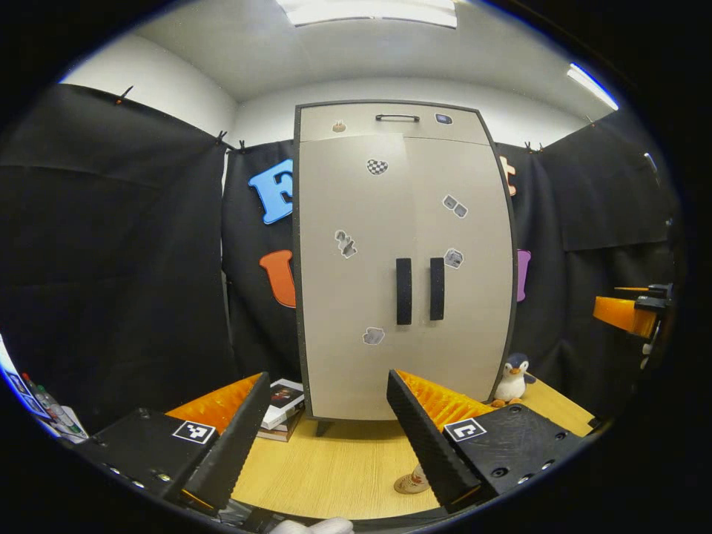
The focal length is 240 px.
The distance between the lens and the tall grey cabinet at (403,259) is 45.0 centimetres.
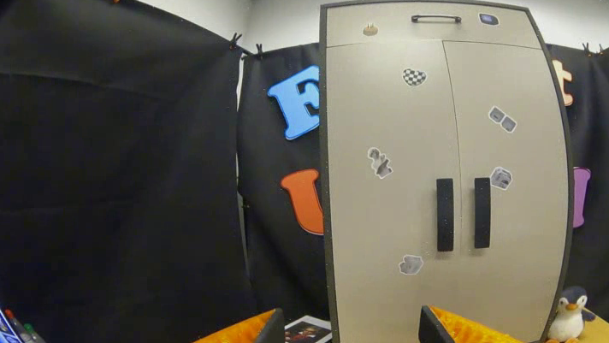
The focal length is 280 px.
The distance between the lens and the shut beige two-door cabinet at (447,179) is 41.0 centimetres.
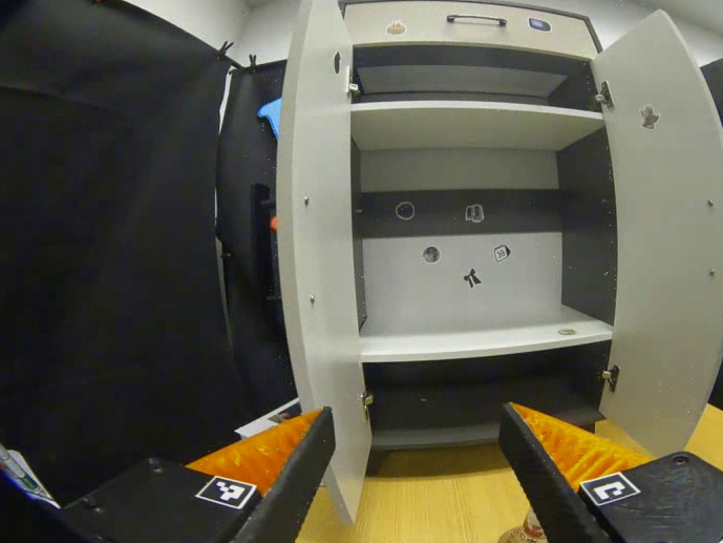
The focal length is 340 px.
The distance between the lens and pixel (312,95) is 28.1 centimetres.
